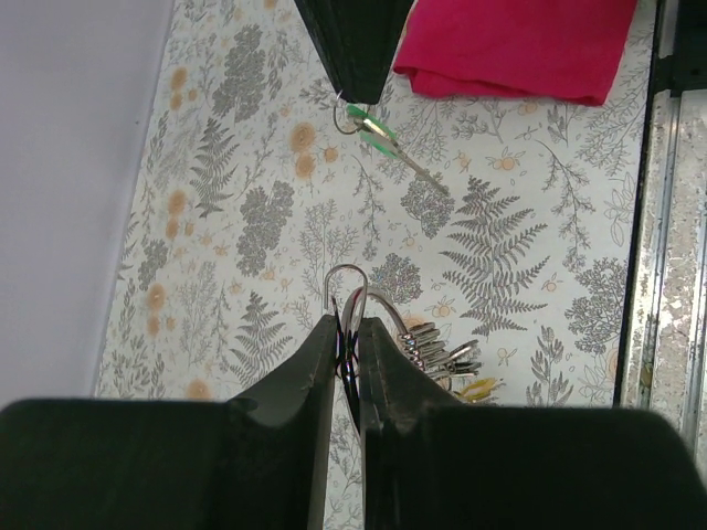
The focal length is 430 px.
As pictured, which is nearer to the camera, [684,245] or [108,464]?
[108,464]

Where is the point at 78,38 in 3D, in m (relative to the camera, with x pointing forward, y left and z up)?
(0.645, 0.421, 0.353)

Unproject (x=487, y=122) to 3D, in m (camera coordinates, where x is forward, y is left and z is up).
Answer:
(0.427, -0.131, 0.149)

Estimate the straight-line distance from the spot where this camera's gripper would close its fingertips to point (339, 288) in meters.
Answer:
0.34

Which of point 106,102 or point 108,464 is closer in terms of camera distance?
point 108,464

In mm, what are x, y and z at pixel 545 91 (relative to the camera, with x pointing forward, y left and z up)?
(392, -174, 165)

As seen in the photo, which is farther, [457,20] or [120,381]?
[120,381]

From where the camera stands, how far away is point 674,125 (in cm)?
34.9

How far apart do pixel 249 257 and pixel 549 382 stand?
377mm

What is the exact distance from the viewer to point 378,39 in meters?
0.13

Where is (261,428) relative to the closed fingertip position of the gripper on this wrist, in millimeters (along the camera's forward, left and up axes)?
(-110, 5, 4)

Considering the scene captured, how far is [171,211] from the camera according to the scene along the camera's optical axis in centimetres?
65.2

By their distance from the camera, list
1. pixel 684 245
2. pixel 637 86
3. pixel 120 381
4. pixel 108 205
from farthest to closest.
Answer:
pixel 108 205 > pixel 120 381 > pixel 637 86 > pixel 684 245

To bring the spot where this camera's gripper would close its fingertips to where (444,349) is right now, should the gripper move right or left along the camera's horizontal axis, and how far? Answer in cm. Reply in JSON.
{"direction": "right", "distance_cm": 8.9}

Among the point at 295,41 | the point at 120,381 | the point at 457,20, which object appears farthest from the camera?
the point at 120,381

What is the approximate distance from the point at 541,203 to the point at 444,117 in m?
0.14

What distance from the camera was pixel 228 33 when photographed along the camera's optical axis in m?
0.65

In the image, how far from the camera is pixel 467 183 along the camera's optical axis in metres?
0.43

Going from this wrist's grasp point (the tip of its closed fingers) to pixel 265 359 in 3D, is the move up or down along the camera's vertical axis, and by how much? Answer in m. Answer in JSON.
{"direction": "down", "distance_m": 0.089}

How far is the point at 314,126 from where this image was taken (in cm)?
53.7

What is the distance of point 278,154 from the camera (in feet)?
1.83

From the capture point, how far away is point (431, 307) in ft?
1.41

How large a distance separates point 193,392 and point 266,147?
342 mm

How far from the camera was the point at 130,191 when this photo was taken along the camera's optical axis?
2.363ft

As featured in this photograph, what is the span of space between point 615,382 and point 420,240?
21.4cm

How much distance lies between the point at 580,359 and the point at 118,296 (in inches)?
25.91

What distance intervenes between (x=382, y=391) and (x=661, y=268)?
0.35 meters
